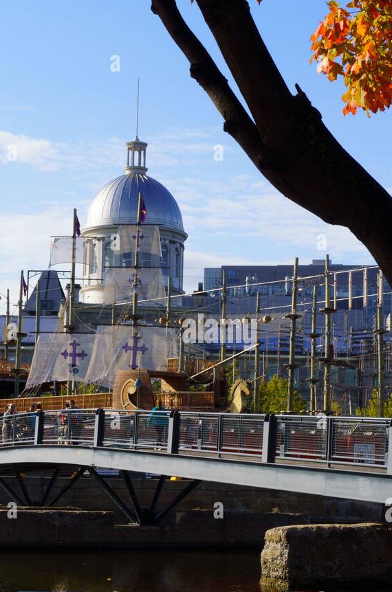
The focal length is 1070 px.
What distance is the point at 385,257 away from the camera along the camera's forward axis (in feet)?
18.1

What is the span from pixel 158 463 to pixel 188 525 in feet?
27.3

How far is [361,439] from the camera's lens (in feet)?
67.1

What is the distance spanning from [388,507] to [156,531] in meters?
8.42

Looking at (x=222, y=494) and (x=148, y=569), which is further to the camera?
(x=222, y=494)

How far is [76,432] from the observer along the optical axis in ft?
106

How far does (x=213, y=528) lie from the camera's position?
35137mm

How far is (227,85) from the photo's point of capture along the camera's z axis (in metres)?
6.06

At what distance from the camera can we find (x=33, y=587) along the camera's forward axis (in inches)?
999

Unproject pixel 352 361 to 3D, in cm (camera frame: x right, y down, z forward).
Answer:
(1143, 477, 7781)

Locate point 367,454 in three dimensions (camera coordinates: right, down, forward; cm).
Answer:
(327, 302, 2022)

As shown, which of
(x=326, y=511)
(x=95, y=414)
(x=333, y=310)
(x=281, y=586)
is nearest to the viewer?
(x=281, y=586)

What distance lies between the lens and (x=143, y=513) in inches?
1338

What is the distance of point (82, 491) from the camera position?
135 feet

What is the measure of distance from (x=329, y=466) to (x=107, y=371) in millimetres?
48411

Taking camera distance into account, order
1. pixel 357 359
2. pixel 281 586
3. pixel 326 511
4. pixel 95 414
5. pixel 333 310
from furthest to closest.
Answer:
pixel 357 359
pixel 333 310
pixel 326 511
pixel 95 414
pixel 281 586

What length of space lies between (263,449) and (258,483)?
750 millimetres

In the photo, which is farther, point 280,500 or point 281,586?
point 280,500

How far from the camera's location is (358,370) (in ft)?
215

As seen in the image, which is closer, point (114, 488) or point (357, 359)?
point (114, 488)

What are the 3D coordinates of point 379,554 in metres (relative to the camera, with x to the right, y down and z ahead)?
(4.54, 6.41, 26.11)

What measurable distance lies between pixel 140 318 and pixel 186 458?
41.3 metres

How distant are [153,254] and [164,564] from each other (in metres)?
48.9
